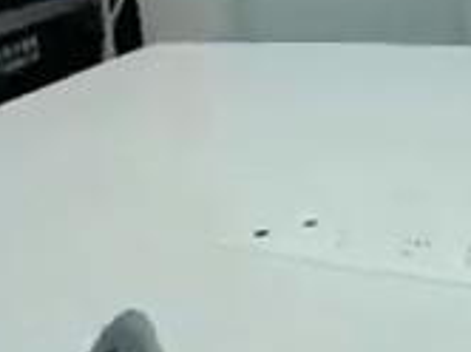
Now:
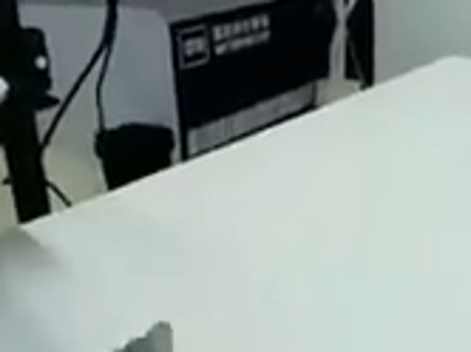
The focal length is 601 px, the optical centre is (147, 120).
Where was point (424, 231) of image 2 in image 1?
[39, 173]
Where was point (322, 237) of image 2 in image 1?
out of view
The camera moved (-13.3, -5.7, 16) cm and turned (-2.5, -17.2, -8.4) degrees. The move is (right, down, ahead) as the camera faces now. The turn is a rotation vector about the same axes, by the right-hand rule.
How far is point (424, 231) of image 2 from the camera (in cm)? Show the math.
Same point in image 1: (39, 173)
Lens distortion: too large to triangulate
Depth by eye ~ 38.5 cm
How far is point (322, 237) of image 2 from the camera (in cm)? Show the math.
Same point in image 1: out of view, so can't triangulate
Depth by eye ~ 39.8 cm
